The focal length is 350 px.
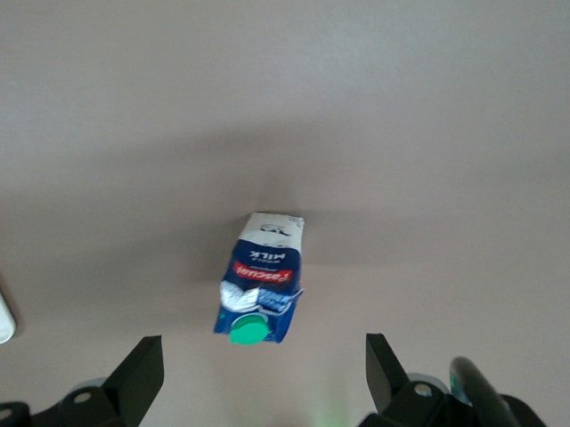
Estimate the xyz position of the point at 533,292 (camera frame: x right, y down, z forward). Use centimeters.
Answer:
(37.2, 11.7, 51.7)

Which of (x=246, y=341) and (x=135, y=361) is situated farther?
(x=246, y=341)

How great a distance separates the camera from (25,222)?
49.5cm

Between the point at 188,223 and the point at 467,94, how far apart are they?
40.4cm

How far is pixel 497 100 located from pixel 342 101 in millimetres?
193

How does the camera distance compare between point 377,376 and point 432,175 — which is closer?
point 377,376

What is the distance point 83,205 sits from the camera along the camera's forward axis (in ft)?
1.589

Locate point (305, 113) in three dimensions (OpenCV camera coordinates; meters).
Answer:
(0.023, -0.129, 0.436)

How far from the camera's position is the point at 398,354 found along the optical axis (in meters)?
0.561

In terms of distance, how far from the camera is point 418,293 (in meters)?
0.521

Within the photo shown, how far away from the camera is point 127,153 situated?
0.459 metres

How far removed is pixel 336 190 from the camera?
1.541 feet

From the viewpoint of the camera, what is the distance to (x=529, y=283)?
51.2 cm

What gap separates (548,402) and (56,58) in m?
0.913

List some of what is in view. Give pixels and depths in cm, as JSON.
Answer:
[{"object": "milk", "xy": [262, 276], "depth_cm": 32.0}]

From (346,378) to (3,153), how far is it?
0.615 meters

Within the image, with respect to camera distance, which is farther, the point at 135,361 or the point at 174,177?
the point at 174,177

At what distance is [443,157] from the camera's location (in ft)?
1.479
